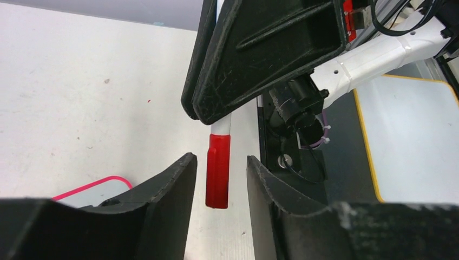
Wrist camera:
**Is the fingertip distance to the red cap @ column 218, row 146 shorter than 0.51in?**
no

